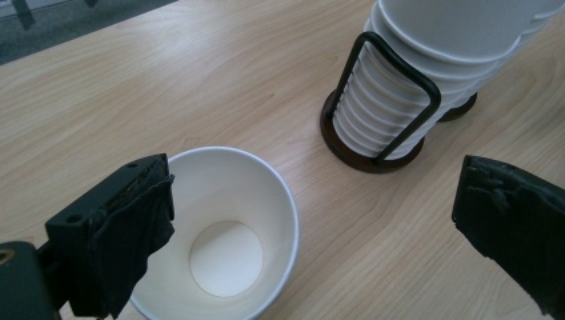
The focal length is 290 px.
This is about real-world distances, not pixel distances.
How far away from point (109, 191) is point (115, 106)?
0.26m

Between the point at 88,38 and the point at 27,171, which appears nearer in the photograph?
the point at 27,171

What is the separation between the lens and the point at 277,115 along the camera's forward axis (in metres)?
0.30

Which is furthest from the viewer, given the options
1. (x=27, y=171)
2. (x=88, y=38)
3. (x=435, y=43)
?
(x=88, y=38)

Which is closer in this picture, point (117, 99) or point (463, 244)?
point (463, 244)

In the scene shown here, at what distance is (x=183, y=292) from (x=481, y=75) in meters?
0.23

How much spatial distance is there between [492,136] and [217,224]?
304mm

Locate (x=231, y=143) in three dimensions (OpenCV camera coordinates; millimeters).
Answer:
(-50, -17, 283)

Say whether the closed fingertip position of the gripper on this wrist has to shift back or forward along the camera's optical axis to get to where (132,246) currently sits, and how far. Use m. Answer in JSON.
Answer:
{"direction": "back", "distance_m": 0.040}

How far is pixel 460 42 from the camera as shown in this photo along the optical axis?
153 mm

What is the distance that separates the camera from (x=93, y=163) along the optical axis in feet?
0.86

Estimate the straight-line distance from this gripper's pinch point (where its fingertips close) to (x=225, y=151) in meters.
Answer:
0.06

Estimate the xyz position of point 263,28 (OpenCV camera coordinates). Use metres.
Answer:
(-0.024, -0.163, 0.358)

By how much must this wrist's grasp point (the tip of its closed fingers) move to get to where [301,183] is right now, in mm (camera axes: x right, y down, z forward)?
(8, 20, 159)

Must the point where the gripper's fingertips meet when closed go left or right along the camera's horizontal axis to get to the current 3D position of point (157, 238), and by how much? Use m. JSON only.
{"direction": "left", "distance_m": 0.045}

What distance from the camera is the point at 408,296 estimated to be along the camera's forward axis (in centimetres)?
23.4

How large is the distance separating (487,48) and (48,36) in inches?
59.01

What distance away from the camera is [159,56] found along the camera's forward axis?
32.3 cm

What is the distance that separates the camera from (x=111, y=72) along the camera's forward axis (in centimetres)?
30.8

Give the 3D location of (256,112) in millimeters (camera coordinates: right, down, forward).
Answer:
(-27, -49, 301)

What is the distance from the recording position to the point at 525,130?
32.3 centimetres

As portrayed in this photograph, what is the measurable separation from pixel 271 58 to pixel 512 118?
28.6 centimetres

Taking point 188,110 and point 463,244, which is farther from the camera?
point 188,110

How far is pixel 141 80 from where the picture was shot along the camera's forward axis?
306mm

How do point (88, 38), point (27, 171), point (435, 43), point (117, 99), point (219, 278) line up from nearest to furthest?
point (435, 43), point (219, 278), point (27, 171), point (117, 99), point (88, 38)

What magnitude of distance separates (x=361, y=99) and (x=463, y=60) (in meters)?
0.07

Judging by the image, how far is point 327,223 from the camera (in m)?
0.26
